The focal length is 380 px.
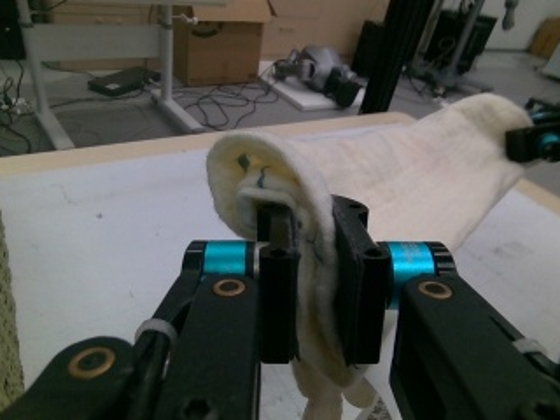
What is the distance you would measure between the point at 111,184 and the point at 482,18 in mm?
4068

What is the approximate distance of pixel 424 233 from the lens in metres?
0.18

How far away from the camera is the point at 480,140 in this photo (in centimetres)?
26.4

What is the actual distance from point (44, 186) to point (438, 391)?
403 millimetres

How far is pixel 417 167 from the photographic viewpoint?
0.22 metres

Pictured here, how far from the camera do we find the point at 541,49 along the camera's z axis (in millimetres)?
4347

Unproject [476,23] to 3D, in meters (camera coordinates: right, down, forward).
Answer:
(1.709, -1.621, 3.316)

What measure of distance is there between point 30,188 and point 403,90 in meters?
3.15

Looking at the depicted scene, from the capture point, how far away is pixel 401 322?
0.07 meters

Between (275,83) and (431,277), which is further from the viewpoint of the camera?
(275,83)

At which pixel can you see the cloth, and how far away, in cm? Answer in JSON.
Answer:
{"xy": [426, 172], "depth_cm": 21.9}

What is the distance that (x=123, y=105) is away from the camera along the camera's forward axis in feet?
6.58

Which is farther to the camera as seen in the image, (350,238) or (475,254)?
(475,254)

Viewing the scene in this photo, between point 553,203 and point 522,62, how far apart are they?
16.301 ft

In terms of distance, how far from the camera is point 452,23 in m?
3.30

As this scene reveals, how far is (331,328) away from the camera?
0.09 meters

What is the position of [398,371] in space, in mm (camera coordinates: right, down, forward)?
(23, 32, 74)
